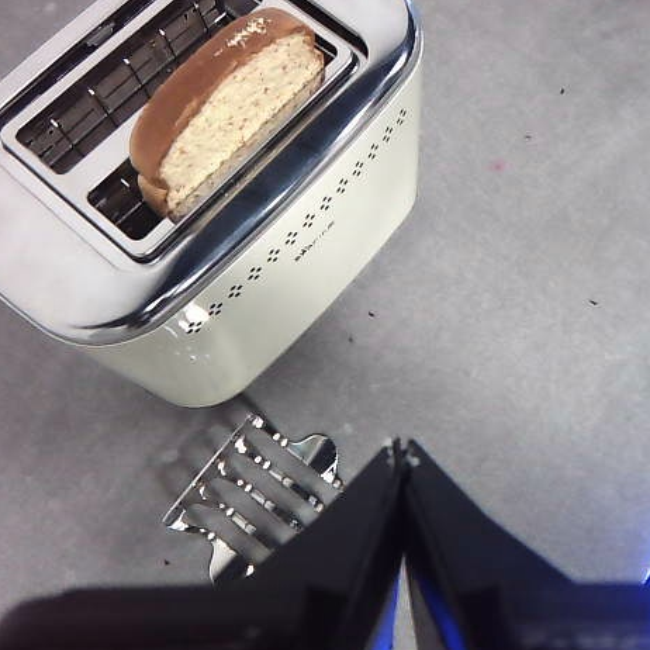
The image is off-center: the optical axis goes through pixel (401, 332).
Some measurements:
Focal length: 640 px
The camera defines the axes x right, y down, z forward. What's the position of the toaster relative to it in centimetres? -10.0, -1.4, 30.0
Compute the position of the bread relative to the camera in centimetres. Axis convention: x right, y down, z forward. -6.2, -11.1, 27.4
